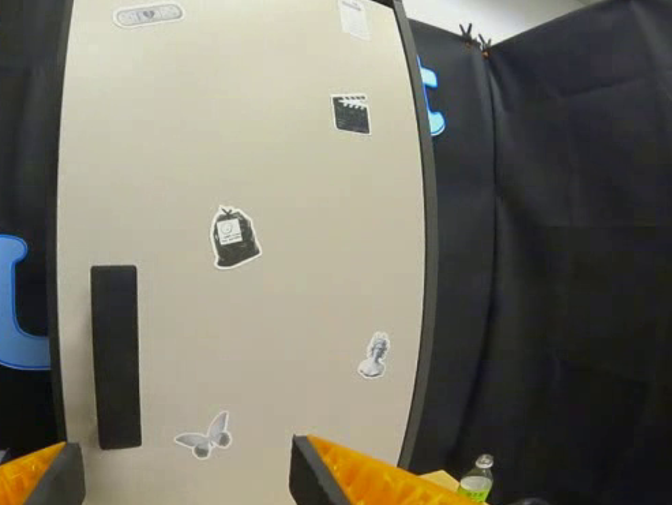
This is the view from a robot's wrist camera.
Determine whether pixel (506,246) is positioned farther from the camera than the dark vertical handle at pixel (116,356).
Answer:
yes
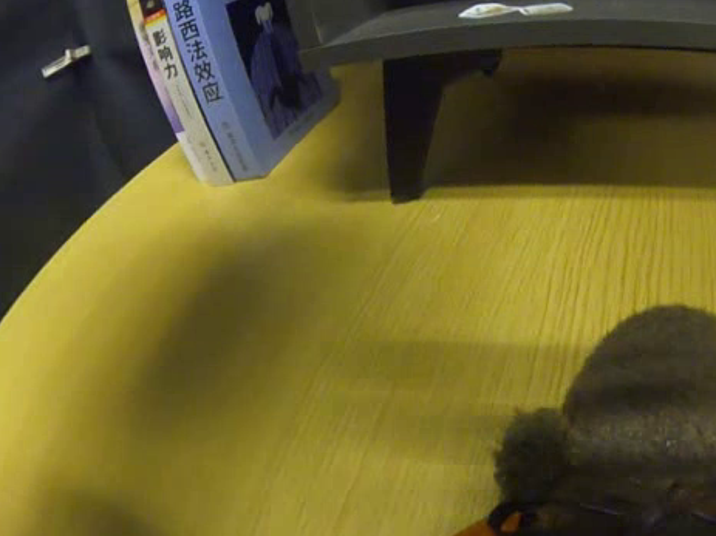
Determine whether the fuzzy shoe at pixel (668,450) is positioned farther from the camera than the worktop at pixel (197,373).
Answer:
no
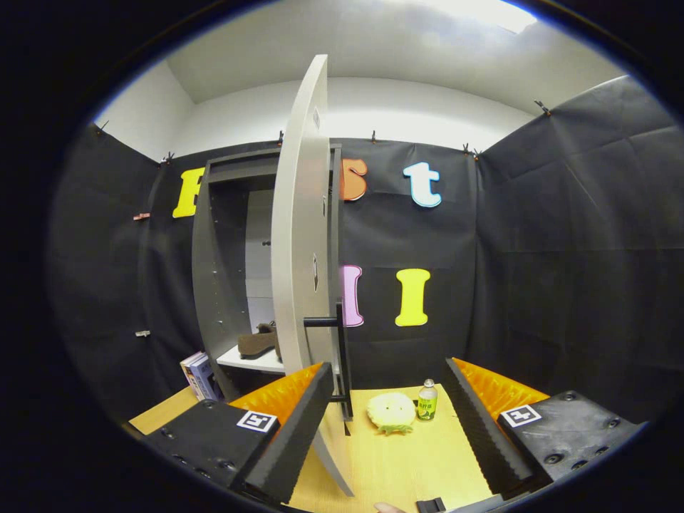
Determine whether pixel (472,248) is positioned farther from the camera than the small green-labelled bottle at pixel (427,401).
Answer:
yes
